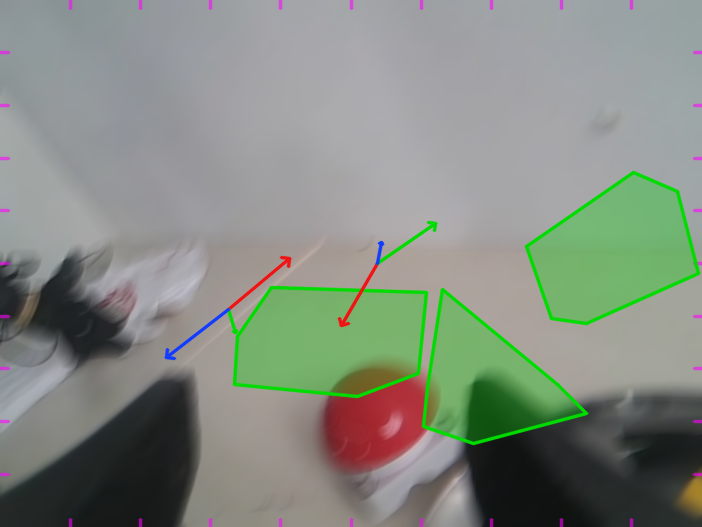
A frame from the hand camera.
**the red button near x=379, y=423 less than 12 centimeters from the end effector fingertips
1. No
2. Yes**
1

